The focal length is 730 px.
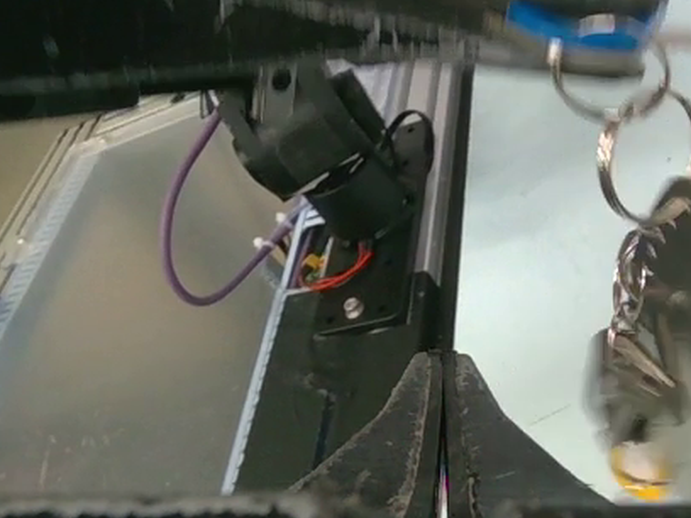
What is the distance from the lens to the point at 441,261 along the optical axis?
1.638 feet

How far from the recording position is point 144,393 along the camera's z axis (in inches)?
22.76

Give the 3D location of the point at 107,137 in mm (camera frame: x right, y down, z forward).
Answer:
(-284, -147, 940)

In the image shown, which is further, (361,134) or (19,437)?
(19,437)

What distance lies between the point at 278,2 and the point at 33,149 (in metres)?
1.017

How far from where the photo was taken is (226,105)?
0.454 meters

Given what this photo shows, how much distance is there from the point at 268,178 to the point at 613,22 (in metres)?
0.360

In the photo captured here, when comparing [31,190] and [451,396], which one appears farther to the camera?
[31,190]

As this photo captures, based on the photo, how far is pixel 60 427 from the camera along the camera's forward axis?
60.8 cm

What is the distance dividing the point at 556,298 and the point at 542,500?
14.59 inches

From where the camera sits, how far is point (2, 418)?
661mm

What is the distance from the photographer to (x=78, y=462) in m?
0.566

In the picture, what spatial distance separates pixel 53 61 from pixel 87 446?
1.651 feet

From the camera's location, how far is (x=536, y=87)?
56.5 centimetres

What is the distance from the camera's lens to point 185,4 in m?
0.120

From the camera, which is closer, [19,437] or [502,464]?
[502,464]

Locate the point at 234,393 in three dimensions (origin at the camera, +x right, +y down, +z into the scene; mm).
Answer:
(-75, 95, 524)

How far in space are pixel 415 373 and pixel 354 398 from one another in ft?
1.111

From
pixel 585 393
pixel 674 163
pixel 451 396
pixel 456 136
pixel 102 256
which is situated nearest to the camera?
pixel 451 396

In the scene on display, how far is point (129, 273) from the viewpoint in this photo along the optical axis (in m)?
0.707

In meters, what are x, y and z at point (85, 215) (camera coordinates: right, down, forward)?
(-0.275, -0.046, 0.833)

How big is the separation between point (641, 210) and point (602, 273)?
0.051 meters

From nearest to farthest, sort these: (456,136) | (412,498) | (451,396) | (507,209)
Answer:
(412,498) → (451,396) → (507,209) → (456,136)
